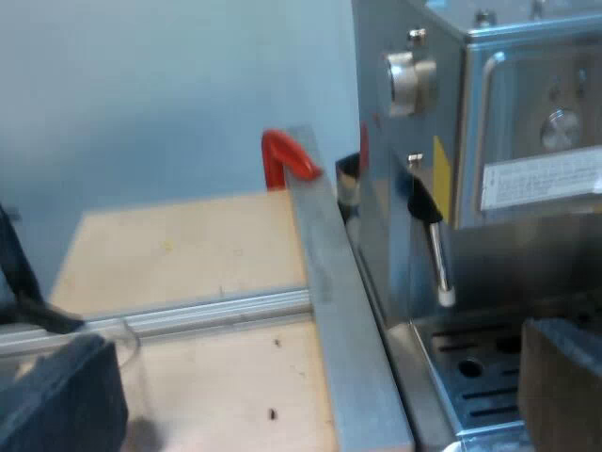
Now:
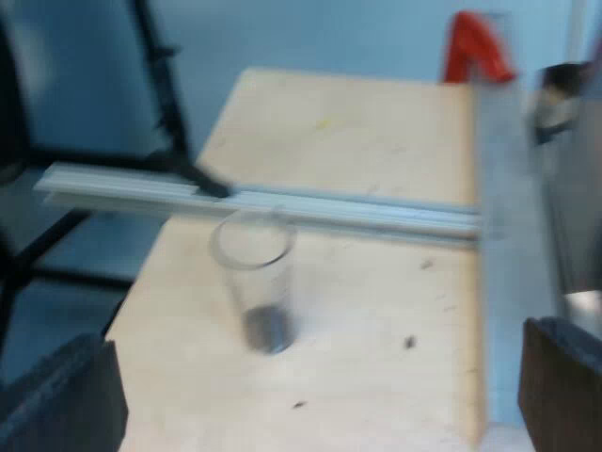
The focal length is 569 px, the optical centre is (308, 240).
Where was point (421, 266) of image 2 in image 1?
[272, 345]
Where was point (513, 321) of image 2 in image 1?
[347, 366]
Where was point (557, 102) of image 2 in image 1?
[352, 187]
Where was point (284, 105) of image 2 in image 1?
[127, 237]
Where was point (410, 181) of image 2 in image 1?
[252, 276]
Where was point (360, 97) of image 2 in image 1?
[197, 216]
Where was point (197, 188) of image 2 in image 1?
[45, 331]
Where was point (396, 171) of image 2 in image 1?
[238, 271]
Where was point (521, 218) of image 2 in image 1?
[341, 282]
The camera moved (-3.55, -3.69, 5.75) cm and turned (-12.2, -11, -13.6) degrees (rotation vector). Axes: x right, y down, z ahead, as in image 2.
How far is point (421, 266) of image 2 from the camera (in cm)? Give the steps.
Match in image 1: (272, 345)
Lens distortion: small
With the camera's turn undone = (272, 345) rotated by (12.2, 11, 13.6) degrees = (372, 225)
Disparity in x = 372 - 421 = -49 px
Pixels from centre = 372 - 308 = 64 px
Depth = (focal length * move right - pixels from centre * move ahead) / disparity = (569 * (-3.55) - 64 * 5.75) / (-49) = (-2019.95 - 368) / (-49) = -2387.95 / (-49) = 48.7 cm
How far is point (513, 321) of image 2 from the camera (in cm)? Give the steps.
Match in image 1: (347, 366)
Lens distortion: small
With the camera's turn undone = (347, 366) rotated by (12.2, 11, 13.6) degrees = (440, 264)
Disparity in x = 440 - 513 = -73 px
Pixels from centre = 440 - 308 = 132 px
Depth = (focal length * move right - pixels from centre * move ahead) / disparity = (569 * (-3.55) - 132 * 5.75) / (-73) = (-2019.95 - 759) / (-73) = -2778.95 / (-73) = 38.1 cm
